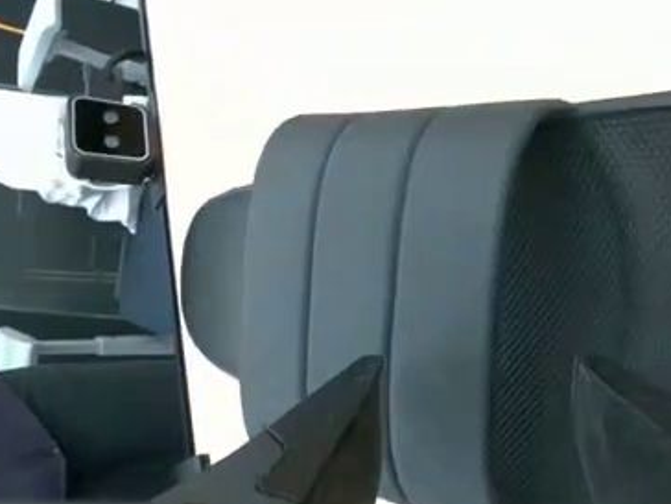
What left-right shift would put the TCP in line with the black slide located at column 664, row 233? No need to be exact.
Around 0.03 m to the right.

